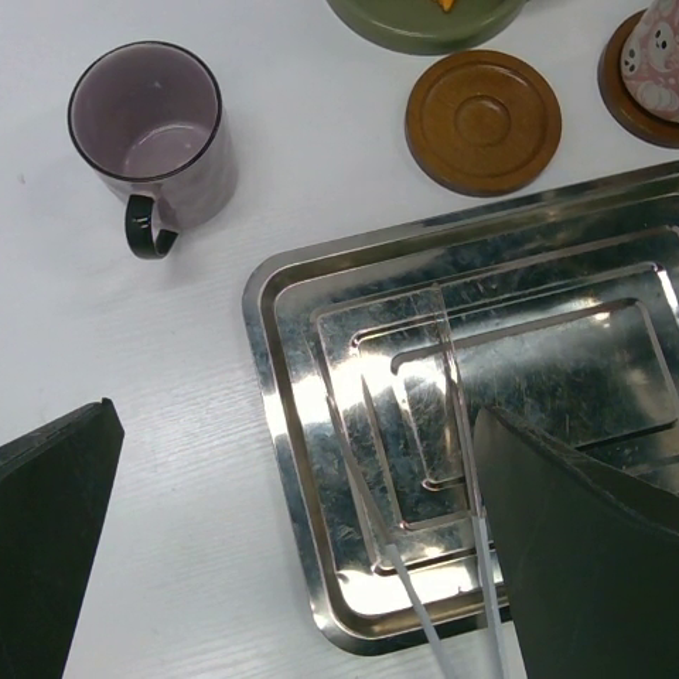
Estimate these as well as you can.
camera-frame move from the tray @ <603, 283> to the mauve mug @ <144, 105>: 30 cm left, 11 cm up and 2 cm back
Toward the brown coaster @ <483, 112>, the tray @ <603, 283> must move in the image in this vertical direction: up.
Horizontal move in the image needed to bring the tray @ <603, 283> to the brown coaster @ <483, 112>: left.
